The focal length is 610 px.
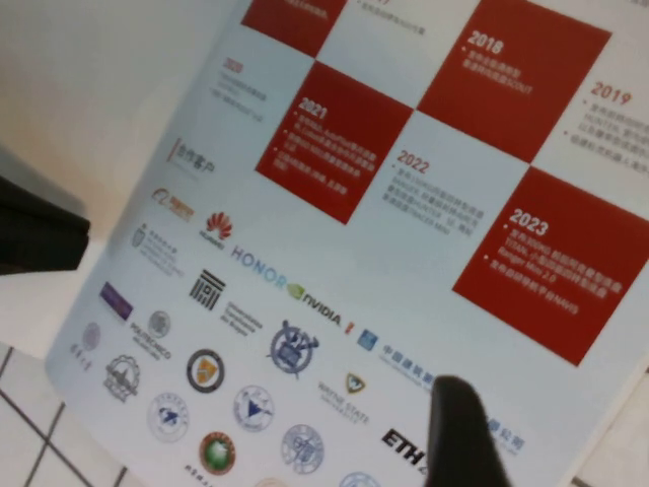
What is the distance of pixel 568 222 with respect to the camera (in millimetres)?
201

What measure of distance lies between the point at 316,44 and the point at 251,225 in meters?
0.079

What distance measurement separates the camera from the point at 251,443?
240 mm

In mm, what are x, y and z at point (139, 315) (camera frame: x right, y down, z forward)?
(-82, 26, 277)

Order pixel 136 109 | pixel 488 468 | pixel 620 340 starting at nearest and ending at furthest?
pixel 488 468, pixel 620 340, pixel 136 109

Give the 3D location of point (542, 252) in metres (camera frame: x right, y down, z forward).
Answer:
(0.072, -0.002, 0.203)

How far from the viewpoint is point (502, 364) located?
20.4 cm

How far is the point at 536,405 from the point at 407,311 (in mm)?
52

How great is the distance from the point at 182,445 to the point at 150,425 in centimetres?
1.9

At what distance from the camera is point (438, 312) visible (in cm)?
21.5

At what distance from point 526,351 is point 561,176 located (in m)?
0.059

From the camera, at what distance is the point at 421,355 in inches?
8.48

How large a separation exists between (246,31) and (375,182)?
96mm

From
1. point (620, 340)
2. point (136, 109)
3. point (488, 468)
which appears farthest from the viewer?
point (136, 109)

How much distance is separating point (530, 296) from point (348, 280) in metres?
0.065

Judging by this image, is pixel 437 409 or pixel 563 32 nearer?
pixel 437 409

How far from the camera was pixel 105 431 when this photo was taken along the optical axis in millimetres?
277

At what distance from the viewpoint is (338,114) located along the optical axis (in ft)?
0.797

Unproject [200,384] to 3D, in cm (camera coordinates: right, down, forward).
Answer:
(-5.0, 5.2, 25.4)

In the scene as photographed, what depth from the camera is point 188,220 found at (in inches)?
10.66

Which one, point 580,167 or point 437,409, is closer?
point 437,409

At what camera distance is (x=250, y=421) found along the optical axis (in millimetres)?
241
